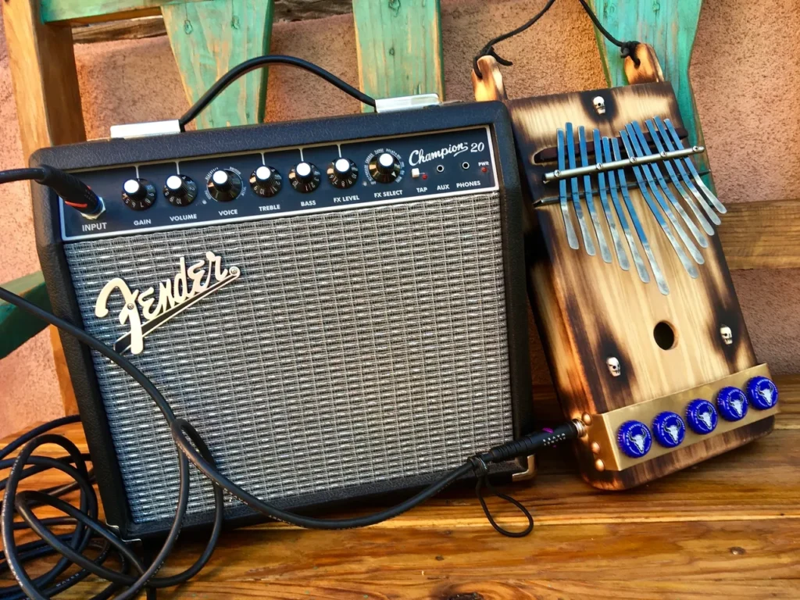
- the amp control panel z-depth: 50.1cm
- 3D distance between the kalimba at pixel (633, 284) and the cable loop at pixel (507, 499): 19.4cm
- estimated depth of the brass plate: 55.5cm
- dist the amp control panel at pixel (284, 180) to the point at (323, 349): 12.2cm
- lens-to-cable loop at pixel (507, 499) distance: 55.1cm
